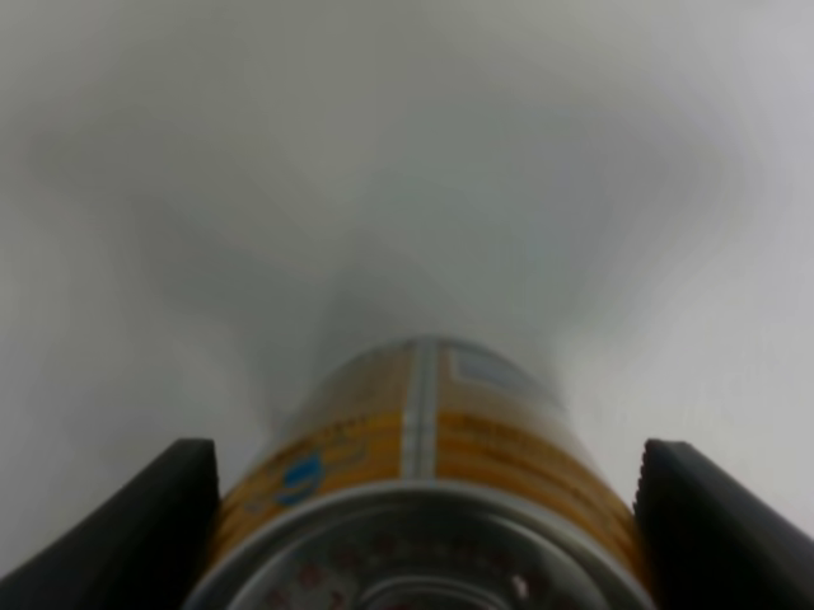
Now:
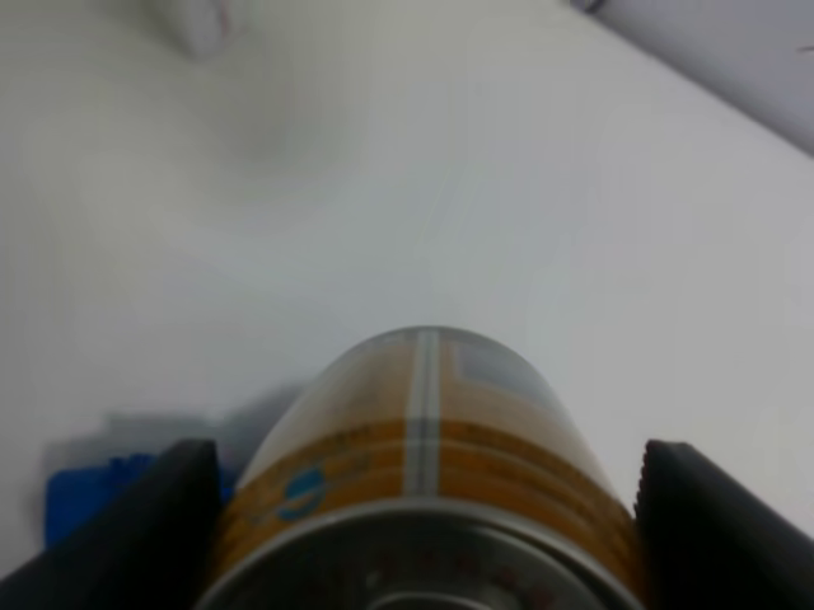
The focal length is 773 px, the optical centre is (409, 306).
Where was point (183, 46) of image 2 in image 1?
out of view
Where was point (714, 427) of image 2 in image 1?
out of view
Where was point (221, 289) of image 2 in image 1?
[745, 421]
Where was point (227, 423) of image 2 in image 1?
out of view
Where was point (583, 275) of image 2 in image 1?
out of view
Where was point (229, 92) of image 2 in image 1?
out of view
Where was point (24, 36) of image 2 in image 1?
out of view
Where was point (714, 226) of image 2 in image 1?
out of view
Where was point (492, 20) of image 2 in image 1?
out of view
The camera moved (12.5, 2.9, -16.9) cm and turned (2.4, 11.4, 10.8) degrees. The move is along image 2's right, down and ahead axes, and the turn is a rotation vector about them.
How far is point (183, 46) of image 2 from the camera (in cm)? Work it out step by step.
In image 1: out of view, so can't triangulate
Estimated depth ~ 33.8 cm
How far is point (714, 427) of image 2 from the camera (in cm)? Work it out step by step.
In image 1: out of view, so can't triangulate
Estimated depth ~ 39.4 cm
